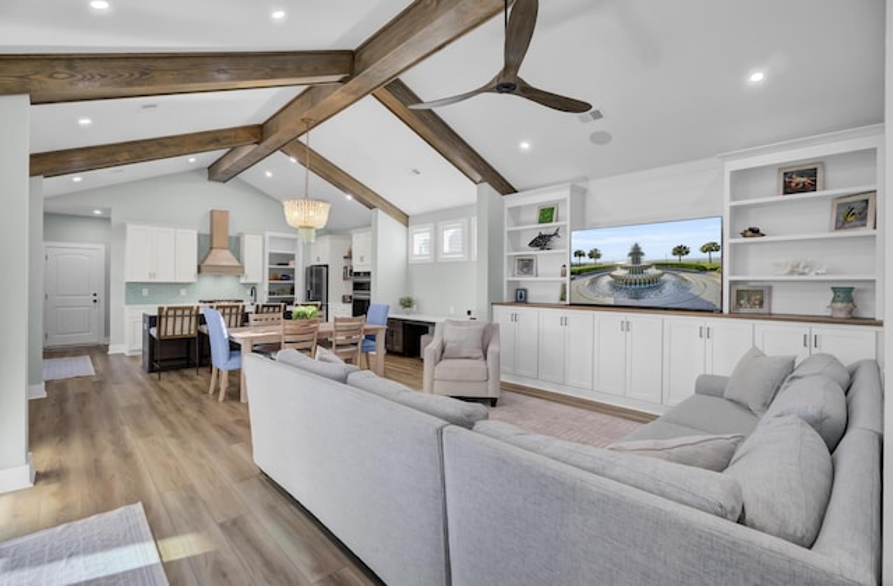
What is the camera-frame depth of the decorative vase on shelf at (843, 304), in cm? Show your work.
Opposite edges: (841, 286), (841, 318)
Physical size across the view ≈ 26.3 cm
Size in pixels = 318 − 286 = 32 px
Focal length ≈ 430 px
Distance from the camera = focal length × physical size ÷ size in pixels = 430 × 26.3 ÷ 32 = 353.4 cm
